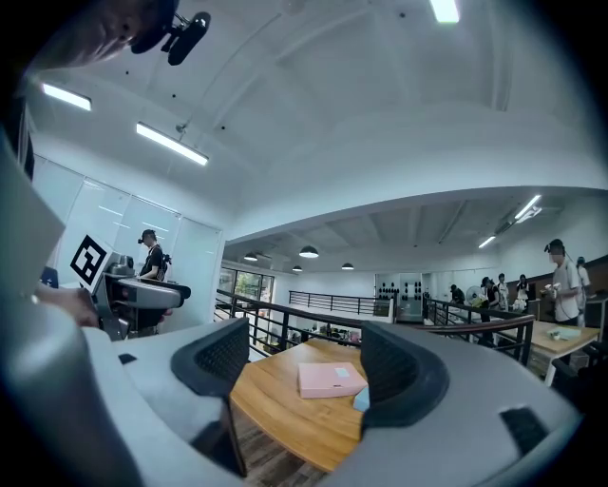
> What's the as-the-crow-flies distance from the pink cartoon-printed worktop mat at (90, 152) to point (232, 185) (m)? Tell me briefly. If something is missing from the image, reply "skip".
skip
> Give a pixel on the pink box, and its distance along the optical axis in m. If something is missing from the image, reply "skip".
(332, 380), 0.54 meters
